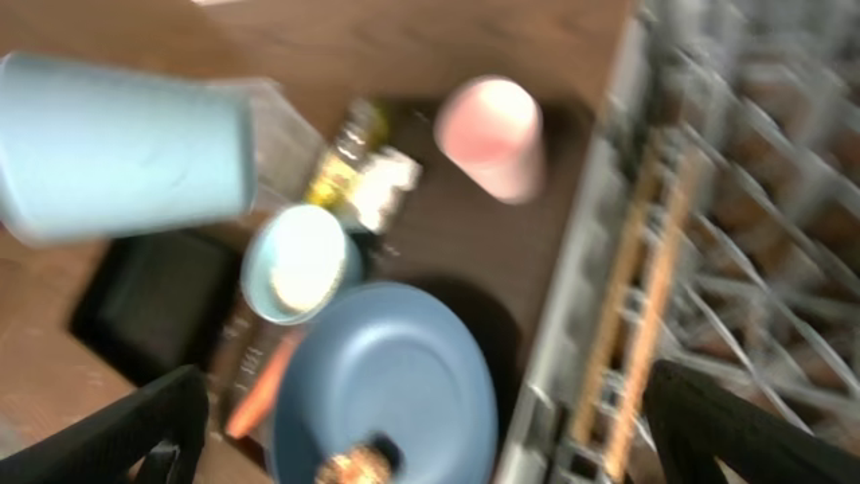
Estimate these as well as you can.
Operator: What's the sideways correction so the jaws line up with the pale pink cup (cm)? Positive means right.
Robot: 5.0
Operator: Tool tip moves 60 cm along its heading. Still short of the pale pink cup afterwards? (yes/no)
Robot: no
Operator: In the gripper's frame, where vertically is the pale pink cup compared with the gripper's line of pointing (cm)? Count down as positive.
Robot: -1.0
